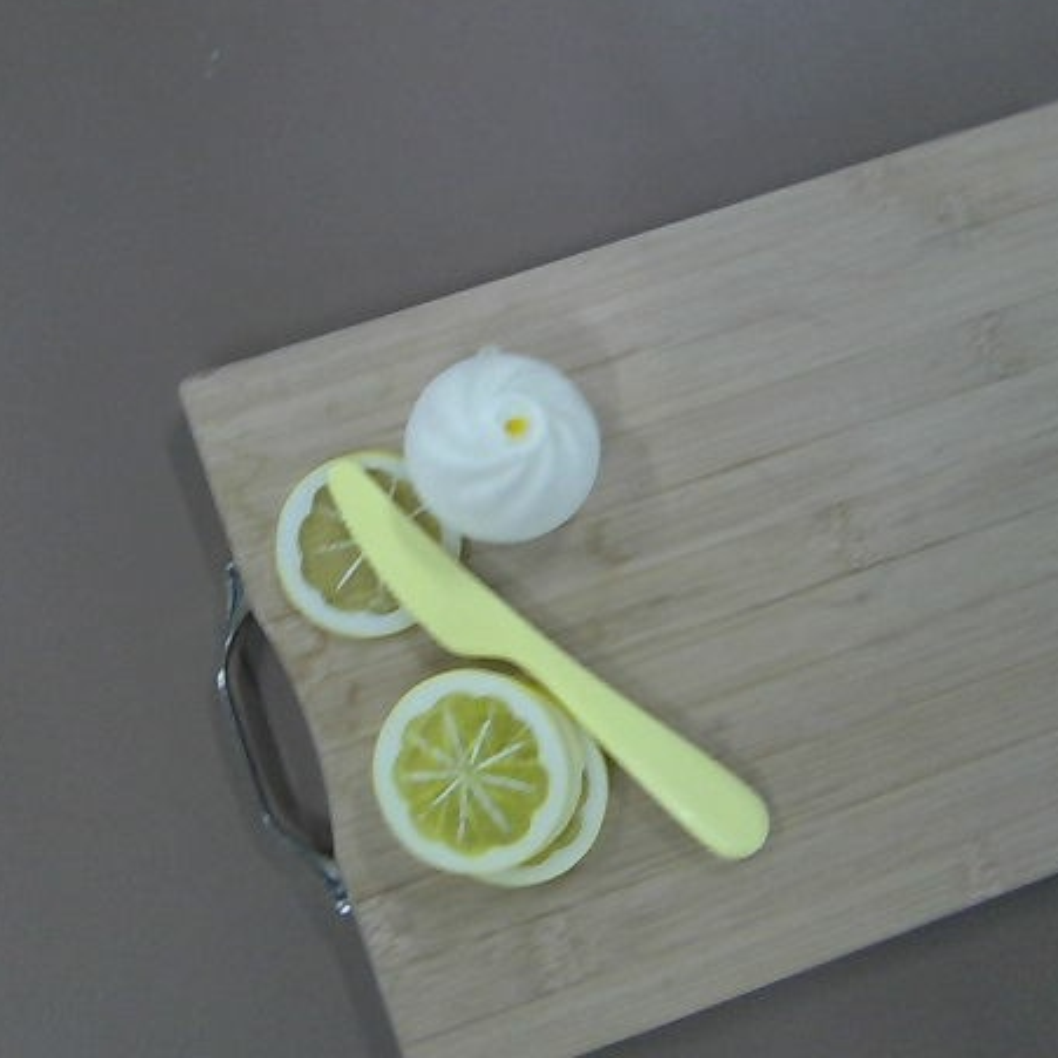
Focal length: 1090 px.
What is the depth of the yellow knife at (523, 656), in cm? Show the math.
True size ~ 16.8 cm
Edges: (333, 500), (757, 849)
Size in pixels = sqrt((757 - 333)**2 + (849 - 500)**2) = 549 px
Depth = focal length * true size / size in pixels = 1090 * 16.8 / 549 = 33.4 cm
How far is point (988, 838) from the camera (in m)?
0.34
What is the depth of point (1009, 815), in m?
0.34
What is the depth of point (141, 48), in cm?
38.8
